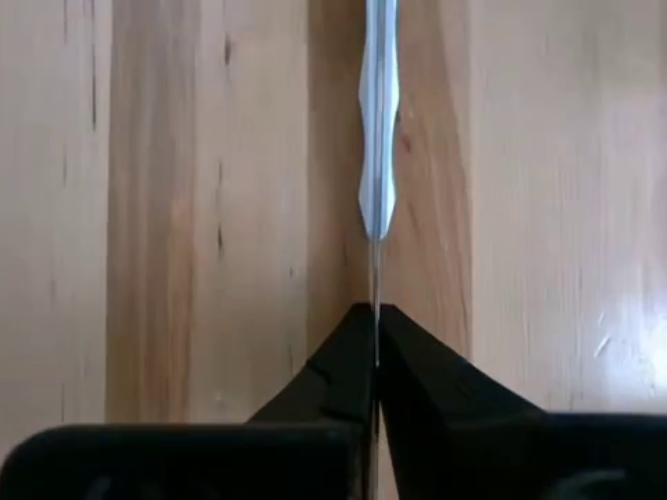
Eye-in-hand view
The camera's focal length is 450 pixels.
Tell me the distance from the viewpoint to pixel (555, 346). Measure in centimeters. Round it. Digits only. 9
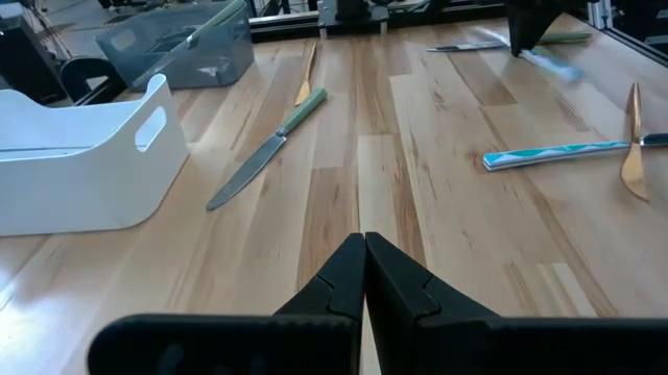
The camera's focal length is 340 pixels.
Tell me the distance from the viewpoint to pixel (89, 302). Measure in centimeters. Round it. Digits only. 23
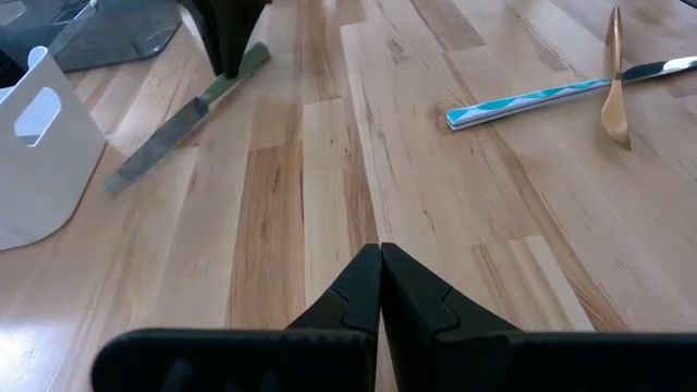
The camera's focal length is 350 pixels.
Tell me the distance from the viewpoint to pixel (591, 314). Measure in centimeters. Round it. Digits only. 15
